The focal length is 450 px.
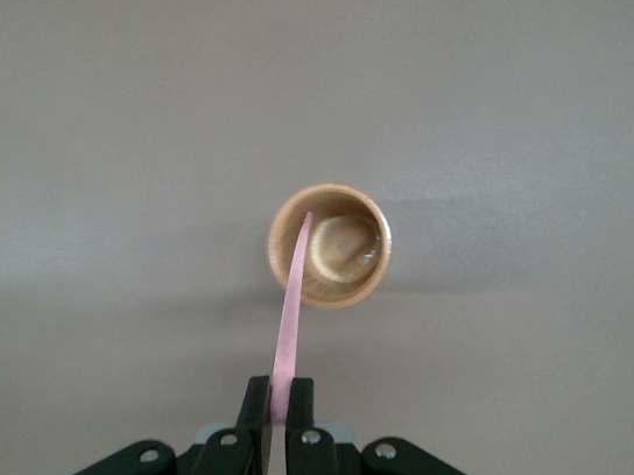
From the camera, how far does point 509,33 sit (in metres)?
0.40

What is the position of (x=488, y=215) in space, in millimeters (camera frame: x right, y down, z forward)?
(151, -19, 399)

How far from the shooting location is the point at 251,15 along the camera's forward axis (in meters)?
0.44

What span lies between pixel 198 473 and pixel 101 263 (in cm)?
41.2

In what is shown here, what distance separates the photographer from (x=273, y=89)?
1.422 ft

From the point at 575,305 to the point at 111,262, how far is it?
440 millimetres

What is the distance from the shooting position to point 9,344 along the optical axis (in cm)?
47.8

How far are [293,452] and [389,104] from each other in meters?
0.36

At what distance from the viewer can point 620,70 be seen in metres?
0.38

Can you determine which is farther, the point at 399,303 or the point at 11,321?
the point at 11,321

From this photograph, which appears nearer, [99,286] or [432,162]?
[432,162]

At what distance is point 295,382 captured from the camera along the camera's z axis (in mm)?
153

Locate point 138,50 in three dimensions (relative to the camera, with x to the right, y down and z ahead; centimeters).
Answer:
(-18.4, -19.2, 45.8)

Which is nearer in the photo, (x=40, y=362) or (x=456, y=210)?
(x=456, y=210)

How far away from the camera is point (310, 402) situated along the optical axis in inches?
5.59

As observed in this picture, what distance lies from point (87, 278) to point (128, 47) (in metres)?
0.24

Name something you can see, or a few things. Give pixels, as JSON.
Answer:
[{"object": "stick", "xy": [290, 325]}]

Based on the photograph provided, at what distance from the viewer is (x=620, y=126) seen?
382 millimetres
